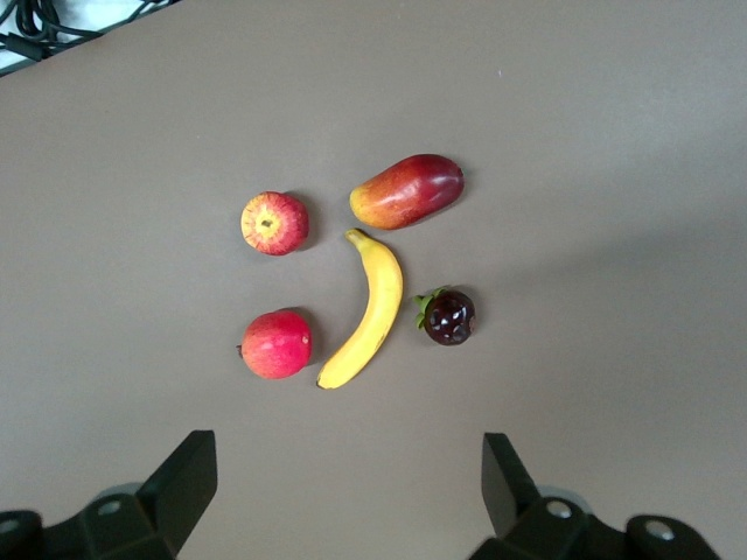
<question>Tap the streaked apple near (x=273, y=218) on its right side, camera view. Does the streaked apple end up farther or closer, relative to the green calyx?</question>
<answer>Farther</answer>
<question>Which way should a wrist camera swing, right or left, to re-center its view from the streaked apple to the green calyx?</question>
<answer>Right</answer>
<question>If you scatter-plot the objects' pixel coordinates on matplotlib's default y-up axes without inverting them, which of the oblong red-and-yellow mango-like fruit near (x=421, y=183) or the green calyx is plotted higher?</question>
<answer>The green calyx</answer>
